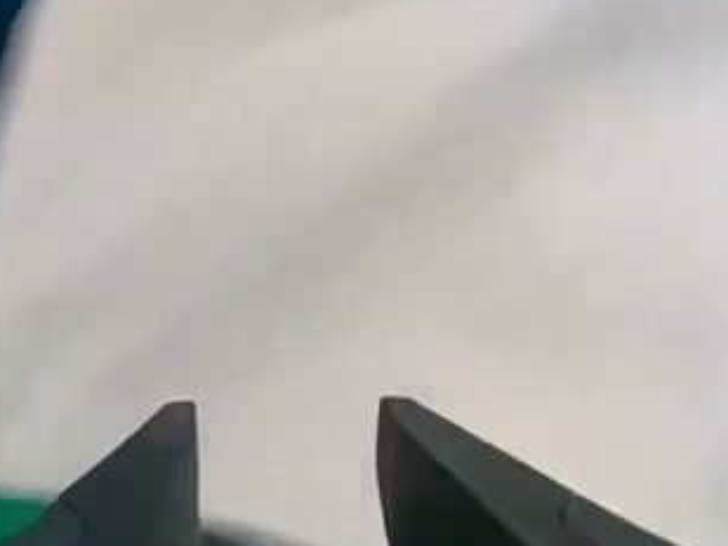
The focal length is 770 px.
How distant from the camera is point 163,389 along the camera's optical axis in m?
0.252

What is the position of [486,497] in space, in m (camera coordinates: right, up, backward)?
(0.012, -0.022, -0.076)

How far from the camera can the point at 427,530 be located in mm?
87

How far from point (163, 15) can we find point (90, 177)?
5.9cm

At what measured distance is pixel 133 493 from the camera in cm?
7.0

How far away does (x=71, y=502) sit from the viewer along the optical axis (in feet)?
0.221

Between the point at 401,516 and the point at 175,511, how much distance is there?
0.104ft

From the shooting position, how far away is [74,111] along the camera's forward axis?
0.251m

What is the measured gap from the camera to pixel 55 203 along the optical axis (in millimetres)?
252

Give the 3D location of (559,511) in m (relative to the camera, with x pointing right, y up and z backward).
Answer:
(0.018, -0.023, -0.075)

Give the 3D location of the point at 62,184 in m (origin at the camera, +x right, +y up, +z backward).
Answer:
(-0.104, 0.031, -0.252)

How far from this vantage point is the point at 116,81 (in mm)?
250

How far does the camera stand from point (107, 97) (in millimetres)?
251

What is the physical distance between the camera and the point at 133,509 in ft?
0.221
